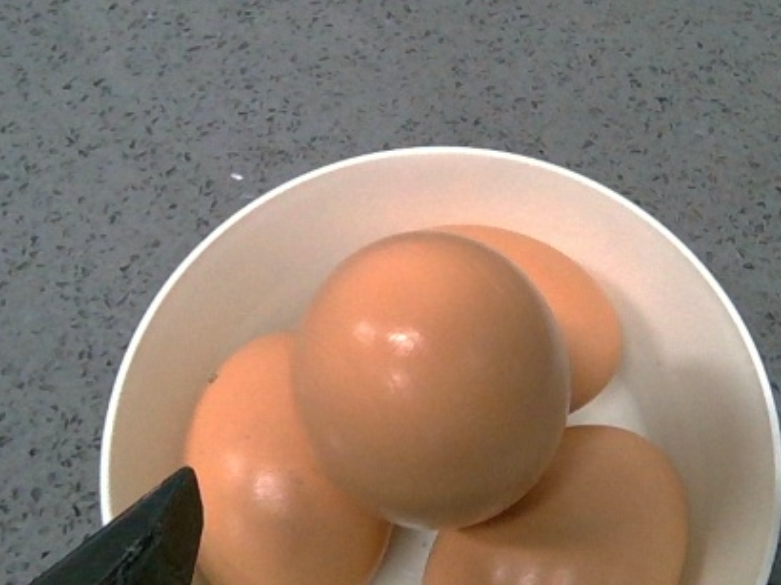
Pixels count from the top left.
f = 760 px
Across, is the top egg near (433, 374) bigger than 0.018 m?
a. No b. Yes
b.
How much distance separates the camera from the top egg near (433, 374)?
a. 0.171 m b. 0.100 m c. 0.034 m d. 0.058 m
b.
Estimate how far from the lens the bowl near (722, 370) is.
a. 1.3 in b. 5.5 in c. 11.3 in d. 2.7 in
b.
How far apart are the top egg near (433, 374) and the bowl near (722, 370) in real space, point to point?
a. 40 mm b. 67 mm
b.
